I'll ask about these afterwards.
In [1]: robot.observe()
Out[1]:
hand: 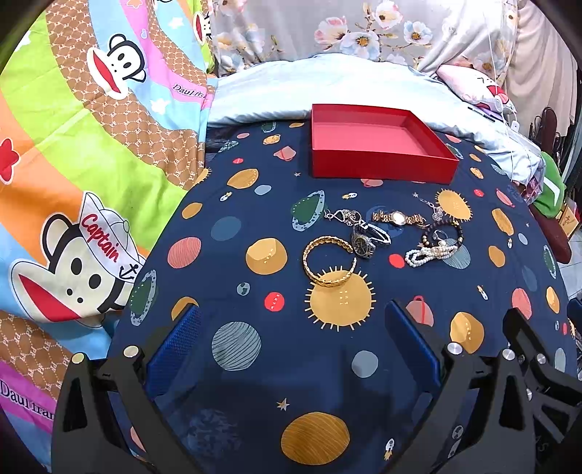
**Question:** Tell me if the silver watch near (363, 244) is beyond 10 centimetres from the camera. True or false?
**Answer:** True

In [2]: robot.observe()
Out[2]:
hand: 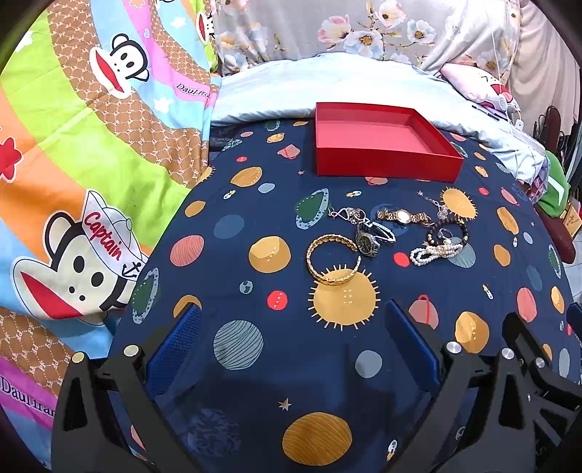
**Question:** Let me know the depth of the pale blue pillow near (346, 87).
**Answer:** 56.8 centimetres

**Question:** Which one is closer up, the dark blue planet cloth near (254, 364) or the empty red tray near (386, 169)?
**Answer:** The dark blue planet cloth

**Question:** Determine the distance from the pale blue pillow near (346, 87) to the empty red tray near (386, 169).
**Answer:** 45.0 centimetres

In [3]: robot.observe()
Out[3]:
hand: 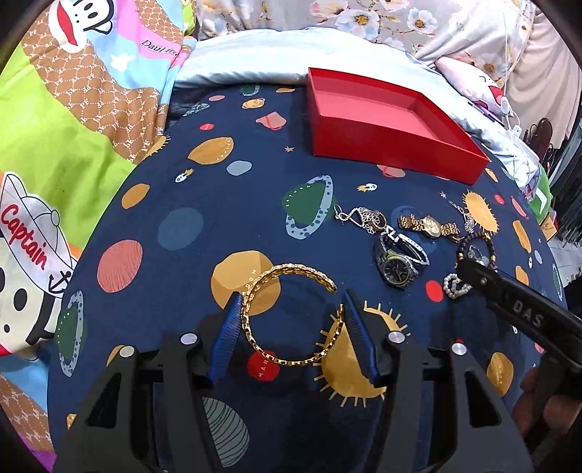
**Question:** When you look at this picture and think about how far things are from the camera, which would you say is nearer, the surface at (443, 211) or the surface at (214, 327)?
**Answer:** The surface at (214, 327)

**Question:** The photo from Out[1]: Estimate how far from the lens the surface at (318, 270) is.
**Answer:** 23.1 centimetres

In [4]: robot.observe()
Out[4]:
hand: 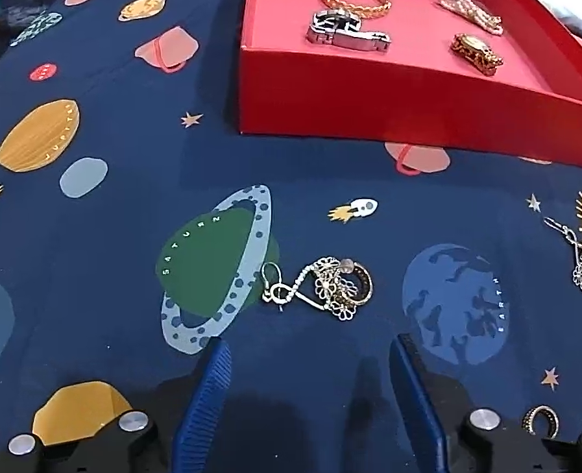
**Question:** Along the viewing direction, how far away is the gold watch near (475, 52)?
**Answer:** 24.3 centimetres

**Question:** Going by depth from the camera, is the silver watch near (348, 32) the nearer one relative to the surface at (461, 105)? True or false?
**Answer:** False

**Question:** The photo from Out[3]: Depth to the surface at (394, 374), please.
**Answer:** 5.5 centimetres

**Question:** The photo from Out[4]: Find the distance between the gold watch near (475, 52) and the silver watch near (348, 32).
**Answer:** 9.6 centimetres

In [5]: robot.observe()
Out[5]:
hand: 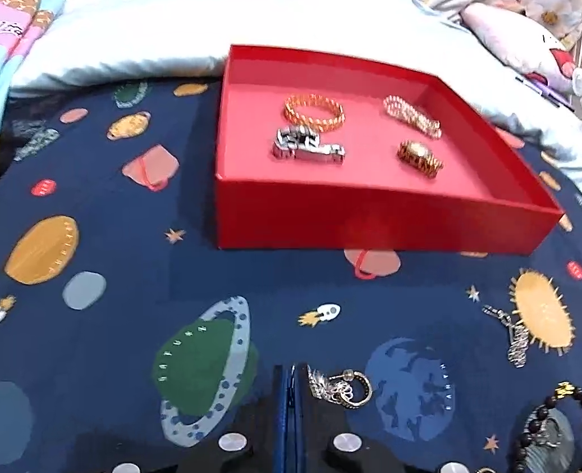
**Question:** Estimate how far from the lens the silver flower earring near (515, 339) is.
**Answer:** 17.6 centimetres

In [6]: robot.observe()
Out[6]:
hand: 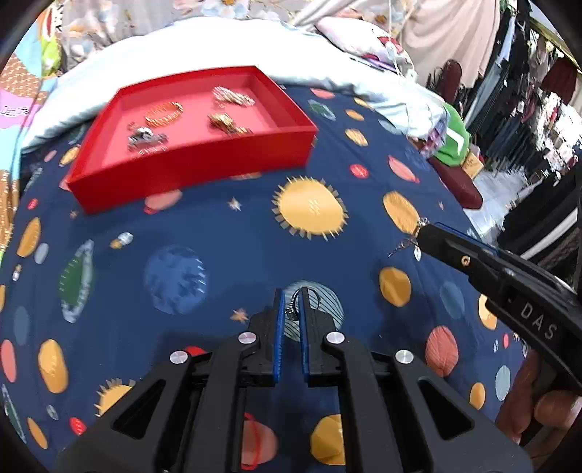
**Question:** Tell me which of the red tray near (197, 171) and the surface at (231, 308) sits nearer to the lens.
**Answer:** The surface at (231, 308)

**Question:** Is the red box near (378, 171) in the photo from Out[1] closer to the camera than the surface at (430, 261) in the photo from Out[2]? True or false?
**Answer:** False

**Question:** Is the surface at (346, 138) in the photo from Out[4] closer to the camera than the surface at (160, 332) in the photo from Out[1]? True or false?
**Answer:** False

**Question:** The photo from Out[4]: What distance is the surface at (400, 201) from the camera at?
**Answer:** 17.6 centimetres

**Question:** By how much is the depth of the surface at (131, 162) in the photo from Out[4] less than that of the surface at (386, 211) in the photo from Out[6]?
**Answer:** 4.7 centimetres

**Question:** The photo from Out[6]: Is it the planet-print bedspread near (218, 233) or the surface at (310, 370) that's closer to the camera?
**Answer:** The surface at (310, 370)

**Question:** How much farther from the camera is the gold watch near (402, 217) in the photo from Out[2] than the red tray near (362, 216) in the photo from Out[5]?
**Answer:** 7.4 centimetres

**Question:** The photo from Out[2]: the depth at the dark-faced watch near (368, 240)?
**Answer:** 22.5 centimetres

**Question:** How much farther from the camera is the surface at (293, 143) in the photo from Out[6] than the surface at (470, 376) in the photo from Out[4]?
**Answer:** 5.8 centimetres

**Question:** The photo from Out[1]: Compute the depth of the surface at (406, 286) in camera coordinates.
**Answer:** 20.7 centimetres

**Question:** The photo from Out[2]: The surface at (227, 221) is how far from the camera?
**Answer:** 28.4 centimetres

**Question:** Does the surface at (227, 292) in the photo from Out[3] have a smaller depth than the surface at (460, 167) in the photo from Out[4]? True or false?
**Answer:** True

